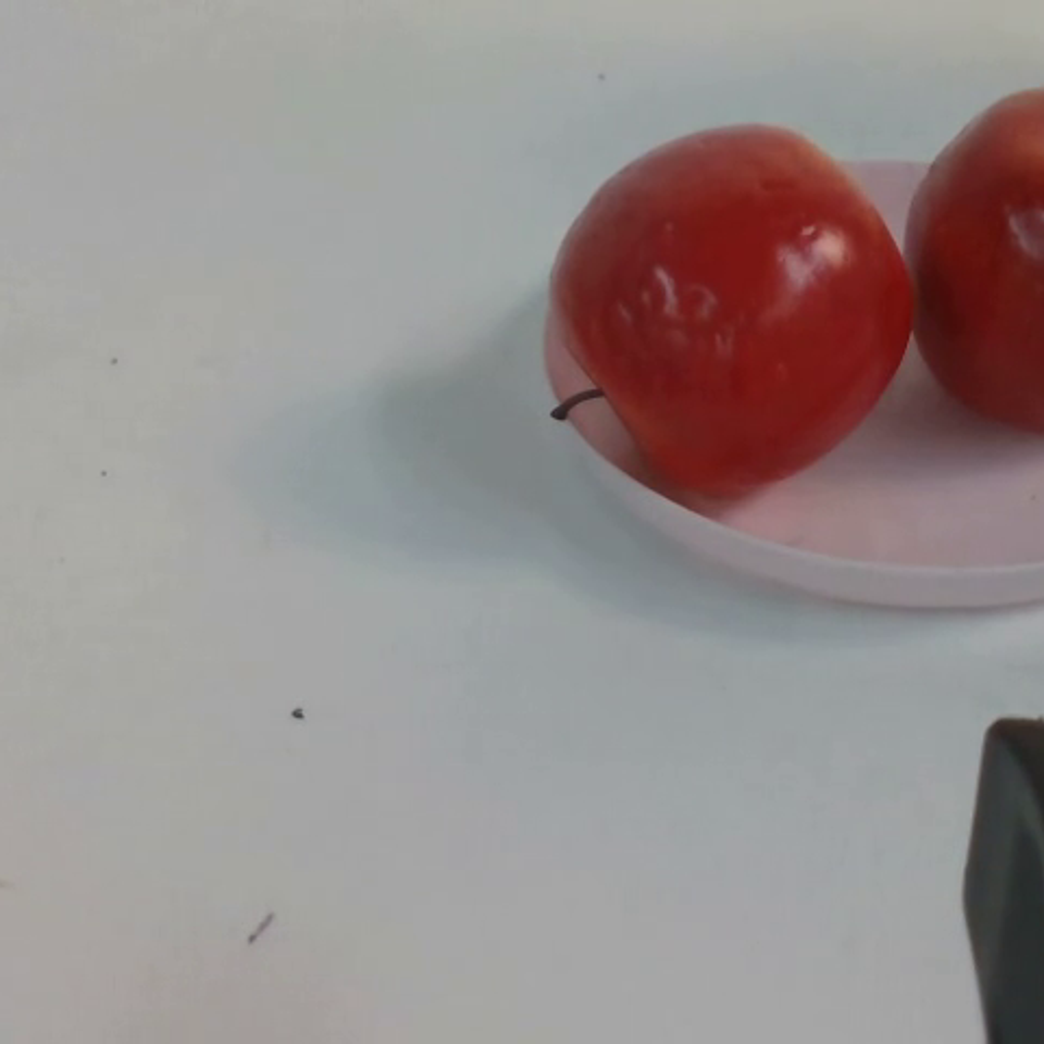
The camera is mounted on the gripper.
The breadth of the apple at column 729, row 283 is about 77 millimetres.
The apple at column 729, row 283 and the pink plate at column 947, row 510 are 90 millimetres apart.
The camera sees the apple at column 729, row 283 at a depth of 264 millimetres.
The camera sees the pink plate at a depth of 316 millimetres.
